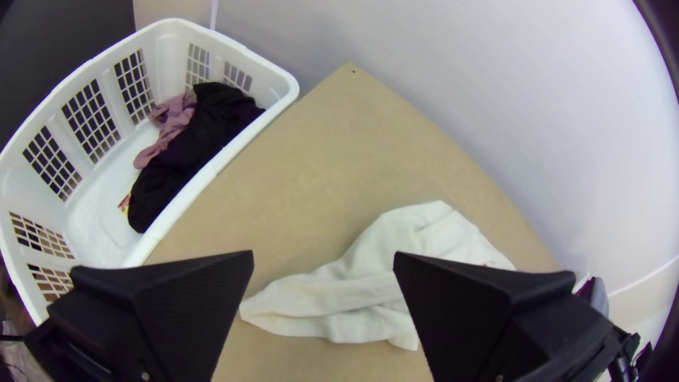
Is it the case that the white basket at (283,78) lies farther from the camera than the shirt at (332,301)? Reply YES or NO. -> YES
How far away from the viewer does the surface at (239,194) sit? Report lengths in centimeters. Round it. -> 26 cm
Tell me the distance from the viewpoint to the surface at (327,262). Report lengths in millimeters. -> 266 mm
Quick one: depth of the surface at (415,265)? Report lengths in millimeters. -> 89 mm
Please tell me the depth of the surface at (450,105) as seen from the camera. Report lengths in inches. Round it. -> 18 in
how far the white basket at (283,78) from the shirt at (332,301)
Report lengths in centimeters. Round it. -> 35 cm
